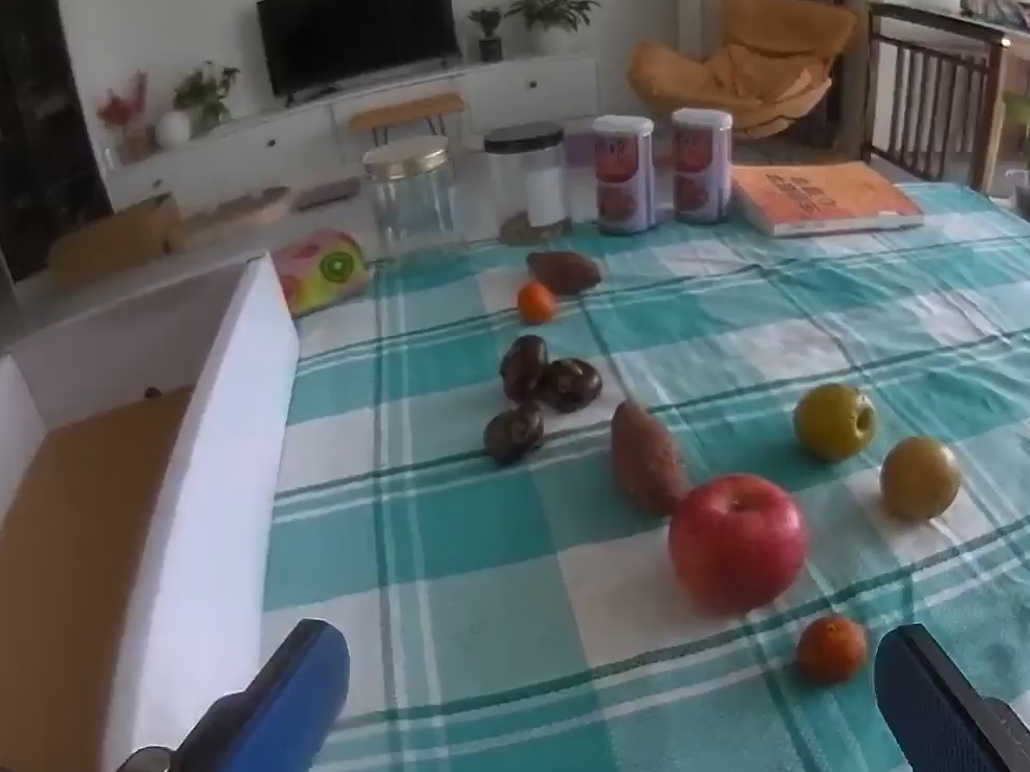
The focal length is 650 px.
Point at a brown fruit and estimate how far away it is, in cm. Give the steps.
Pixel: (647, 465)
Endpoints: (612, 470), (676, 447)
Size in pixels = √((676 - 612)² + (470 - 447)²) = 68 px
Real size ≈ 3.8 cm
Depth = focal length · real size / size in pixels = 650 · 3.8 / 68 = 36.3 cm
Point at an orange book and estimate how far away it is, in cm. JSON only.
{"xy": [786, 201], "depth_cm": 65.2}
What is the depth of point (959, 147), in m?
1.92
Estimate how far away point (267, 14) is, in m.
2.06
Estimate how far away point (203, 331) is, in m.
0.47
